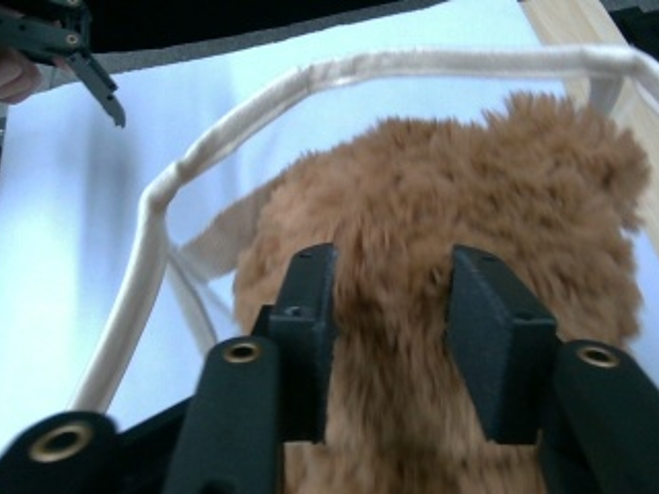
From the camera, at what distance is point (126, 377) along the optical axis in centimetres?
31.8

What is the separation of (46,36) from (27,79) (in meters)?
0.04

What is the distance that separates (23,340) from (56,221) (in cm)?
10.1

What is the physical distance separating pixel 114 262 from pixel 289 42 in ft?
0.86

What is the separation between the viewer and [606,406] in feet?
0.19

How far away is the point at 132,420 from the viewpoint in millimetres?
305

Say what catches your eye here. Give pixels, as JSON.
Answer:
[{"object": "brown furry toy", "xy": [447, 225]}]

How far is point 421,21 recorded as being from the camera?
432 mm

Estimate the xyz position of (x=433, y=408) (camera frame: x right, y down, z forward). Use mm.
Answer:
(25, 38, 105)

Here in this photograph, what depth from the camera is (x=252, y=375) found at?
0.209ft

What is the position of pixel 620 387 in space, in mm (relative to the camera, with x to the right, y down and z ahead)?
(41, 20, 61)

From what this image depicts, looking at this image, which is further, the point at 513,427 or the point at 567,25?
the point at 567,25

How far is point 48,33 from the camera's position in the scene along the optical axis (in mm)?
249

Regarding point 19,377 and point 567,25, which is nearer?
point 19,377

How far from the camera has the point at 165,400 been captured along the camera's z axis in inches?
12.13

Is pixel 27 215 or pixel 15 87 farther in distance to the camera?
pixel 27 215

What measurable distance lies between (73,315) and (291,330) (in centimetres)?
33.1

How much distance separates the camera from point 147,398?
1.017 ft
